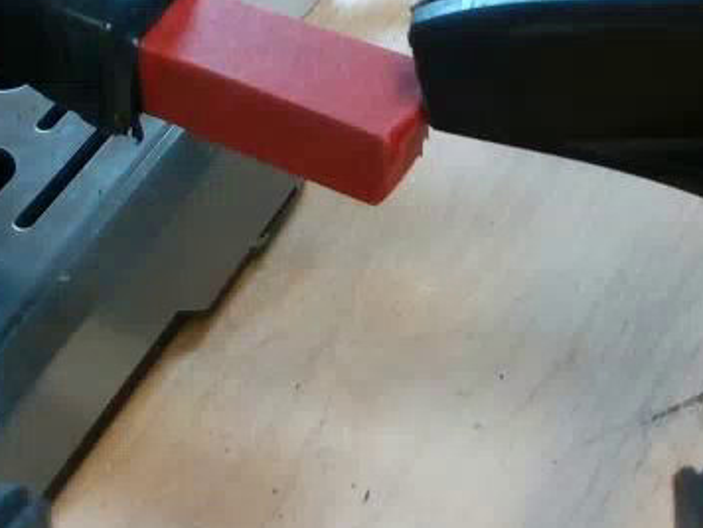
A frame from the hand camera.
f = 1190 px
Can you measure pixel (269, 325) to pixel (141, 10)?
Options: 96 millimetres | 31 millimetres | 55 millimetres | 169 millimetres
169 millimetres
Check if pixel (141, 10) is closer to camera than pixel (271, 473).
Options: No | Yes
Yes
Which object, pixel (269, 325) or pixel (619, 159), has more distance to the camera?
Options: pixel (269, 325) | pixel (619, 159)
pixel (269, 325)
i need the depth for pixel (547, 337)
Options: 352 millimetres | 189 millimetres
352 millimetres
